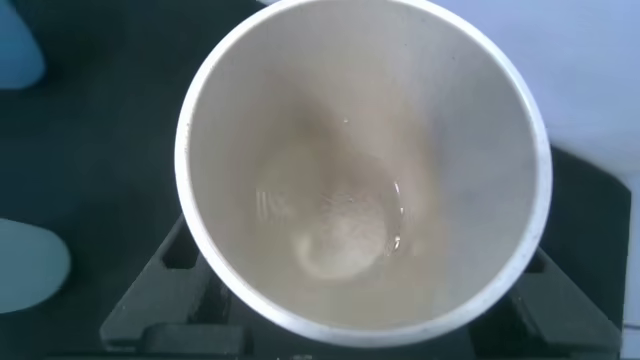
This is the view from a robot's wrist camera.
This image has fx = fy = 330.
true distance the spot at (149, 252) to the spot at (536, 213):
32.2 cm
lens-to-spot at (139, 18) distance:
37.6 cm
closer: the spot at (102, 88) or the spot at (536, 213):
The spot at (536, 213)
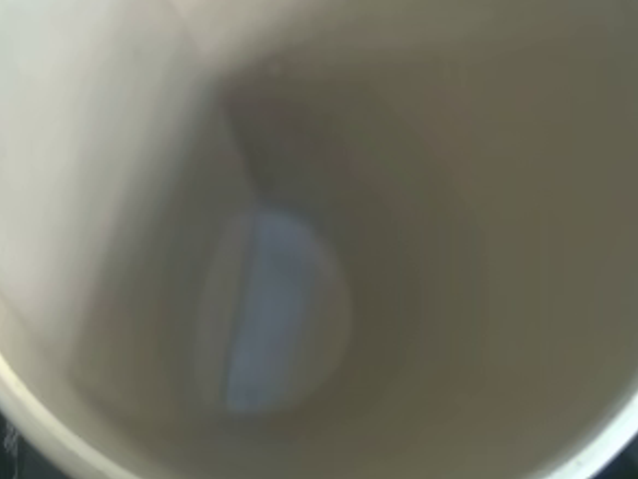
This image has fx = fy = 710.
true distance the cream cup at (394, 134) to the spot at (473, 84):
1.9 cm
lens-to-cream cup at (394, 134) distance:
12.1 cm
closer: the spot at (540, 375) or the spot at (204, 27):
The spot at (540, 375)
